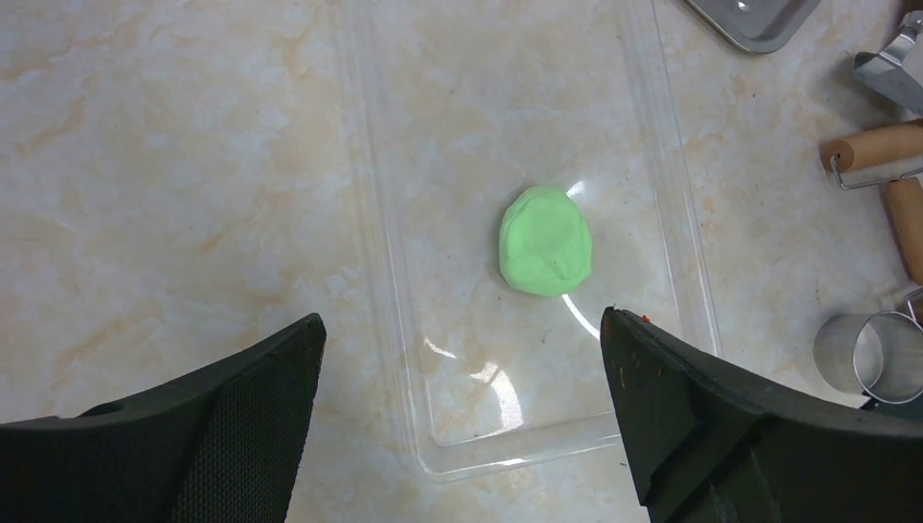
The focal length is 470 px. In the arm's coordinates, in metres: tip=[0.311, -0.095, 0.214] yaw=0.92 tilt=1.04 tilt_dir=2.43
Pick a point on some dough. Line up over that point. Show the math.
Dough: at (546, 242)
Where the gripper would land: (440, 332)
Error right in the picture ≈ 0.074 m
Error up in the picture ≈ 0.064 m
Picture right, in the arm's axes = (cos(yaw), sin(yaw)) = (cos(0.92), sin(0.92)) = (0.606, 0.796)
Picture up, in the arm's axes = (-sin(yaw), cos(yaw)) = (-0.796, 0.606)
Move = error right * picture right + error up * picture up = 0.074 * (0.606, 0.796) + 0.064 * (-0.796, 0.606) = (-0.006, 0.098) m
Goal = tip + move = (0.311, -0.095) + (-0.006, 0.098) = (0.305, 0.003) m
Distance to move = sqrt((-0.006)^2 + 0.098^2) = 0.098 m
Already lined up (within 0.02 m)? 0.098 >= 0.02, so no
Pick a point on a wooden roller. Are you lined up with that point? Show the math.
Wooden roller: at (880, 146)
Where the gripper would land: (440, 332)
Error right in the picture ≈ 0.357 m
Error up in the picture ≈ 0.153 m
Picture right, in the arm's axes = (cos(yaw), sin(yaw)) = (cos(0.92), sin(0.92)) = (0.606, 0.796)
Picture up, in the arm's axes = (-sin(yaw), cos(yaw)) = (-0.796, 0.606)
Move = error right * picture right + error up * picture up = 0.357 * (0.606, 0.796) + 0.153 * (-0.796, 0.606) = (0.095, 0.377) m
Goal = tip + move = (0.311, -0.095) + (0.095, 0.377) = (0.406, 0.282) m
Distance to move = sqrt(0.095^2 + 0.377^2) = 0.389 m
Lined up (within 0.02 m)? 0.389 >= 0.02, so no
